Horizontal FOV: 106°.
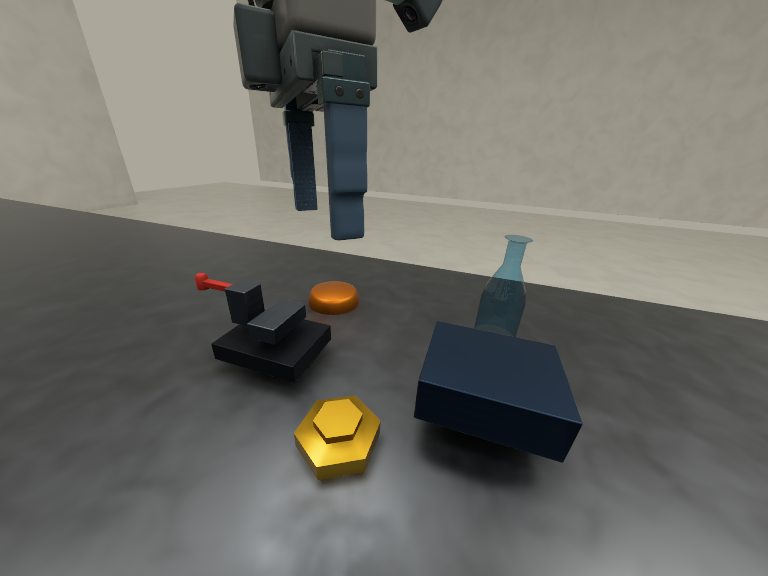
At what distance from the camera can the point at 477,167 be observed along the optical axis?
748.7 cm

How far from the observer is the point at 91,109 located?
4668 millimetres

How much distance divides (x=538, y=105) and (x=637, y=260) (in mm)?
4683

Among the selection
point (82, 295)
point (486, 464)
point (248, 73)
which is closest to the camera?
point (248, 73)

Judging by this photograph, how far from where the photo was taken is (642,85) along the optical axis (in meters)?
5.936

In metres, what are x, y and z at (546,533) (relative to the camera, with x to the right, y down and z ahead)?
(0.152, 0.229, 0.269)

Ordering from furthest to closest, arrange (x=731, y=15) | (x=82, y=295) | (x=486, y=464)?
1. (x=731, y=15)
2. (x=82, y=295)
3. (x=486, y=464)

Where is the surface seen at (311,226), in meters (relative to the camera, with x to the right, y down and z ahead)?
(-1.173, -0.995, 4.662)

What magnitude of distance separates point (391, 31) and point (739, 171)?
8.171 meters

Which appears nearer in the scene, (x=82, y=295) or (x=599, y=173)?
(x=82, y=295)

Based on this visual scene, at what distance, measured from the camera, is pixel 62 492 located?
281 millimetres

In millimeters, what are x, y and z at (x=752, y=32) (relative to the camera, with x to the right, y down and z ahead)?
(6682, -4633, 5223)

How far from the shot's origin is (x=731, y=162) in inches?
235.63

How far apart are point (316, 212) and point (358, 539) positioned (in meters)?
5.768

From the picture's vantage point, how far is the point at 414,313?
61.5cm

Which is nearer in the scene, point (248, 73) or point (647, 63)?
point (248, 73)

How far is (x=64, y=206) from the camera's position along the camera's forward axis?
4.568 metres

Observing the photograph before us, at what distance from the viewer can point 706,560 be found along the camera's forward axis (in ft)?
0.840

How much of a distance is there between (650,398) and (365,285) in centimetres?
56.0

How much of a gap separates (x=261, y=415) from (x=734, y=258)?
646.4 cm

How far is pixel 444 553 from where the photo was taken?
0.252 metres

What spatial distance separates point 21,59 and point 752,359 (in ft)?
23.886

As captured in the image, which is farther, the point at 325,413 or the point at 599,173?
the point at 599,173
